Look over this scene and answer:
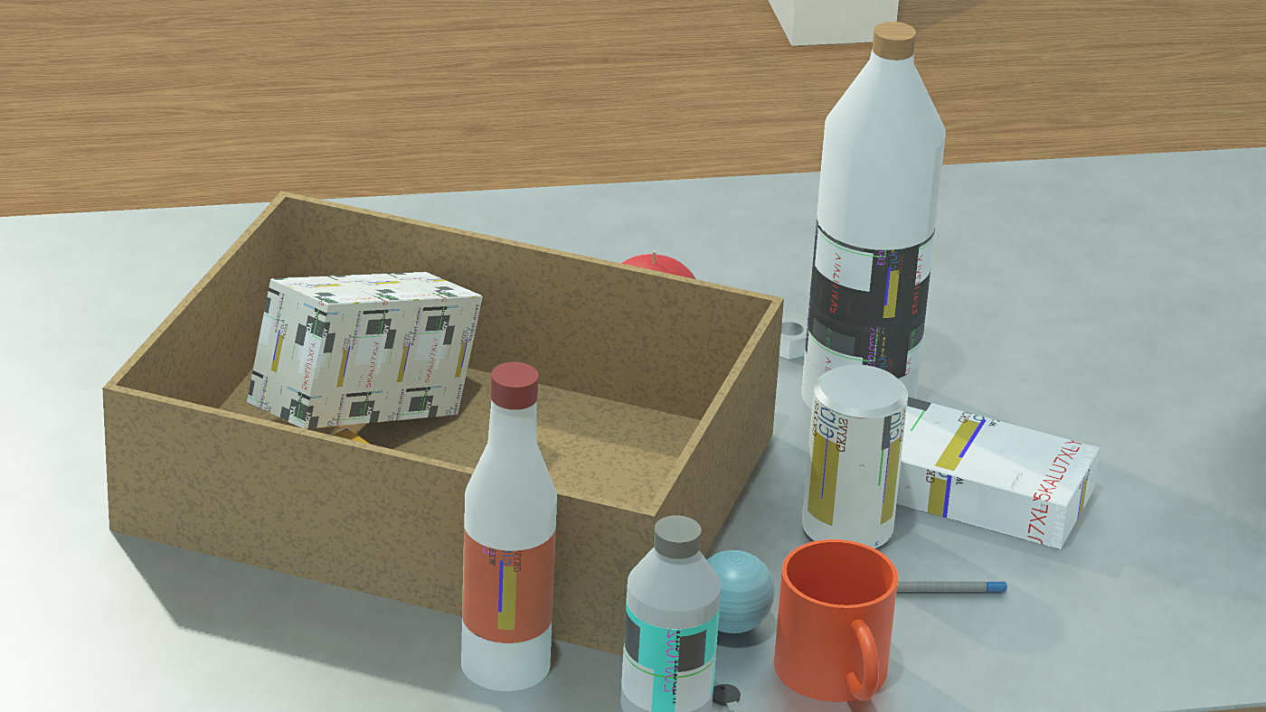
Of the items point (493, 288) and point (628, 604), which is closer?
point (628, 604)

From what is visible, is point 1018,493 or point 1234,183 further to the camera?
point 1234,183

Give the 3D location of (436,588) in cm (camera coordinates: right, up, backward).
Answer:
(-13.5, -15.9, -221.5)

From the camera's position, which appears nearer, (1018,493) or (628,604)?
(628,604)

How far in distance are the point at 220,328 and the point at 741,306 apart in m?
0.39

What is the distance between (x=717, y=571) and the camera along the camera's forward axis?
2.19 meters

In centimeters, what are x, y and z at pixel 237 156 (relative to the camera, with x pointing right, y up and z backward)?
(-56.5, 28.5, -462.7)

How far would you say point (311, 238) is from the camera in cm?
247.0

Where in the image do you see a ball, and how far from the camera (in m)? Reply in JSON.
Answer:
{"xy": [742, 590], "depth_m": 2.184}

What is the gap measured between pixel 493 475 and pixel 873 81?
0.45m

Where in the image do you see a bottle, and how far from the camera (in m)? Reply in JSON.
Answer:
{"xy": [509, 544], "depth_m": 2.089}

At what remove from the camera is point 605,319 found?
2419 millimetres

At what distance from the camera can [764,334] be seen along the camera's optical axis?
91.69 inches

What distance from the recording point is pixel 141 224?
2651mm

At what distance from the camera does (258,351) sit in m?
2.32

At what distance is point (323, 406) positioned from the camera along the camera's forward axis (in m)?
2.30

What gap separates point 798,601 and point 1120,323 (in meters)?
0.57

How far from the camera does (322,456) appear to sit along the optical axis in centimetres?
219.0

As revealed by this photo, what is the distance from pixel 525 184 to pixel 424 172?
0.15 m
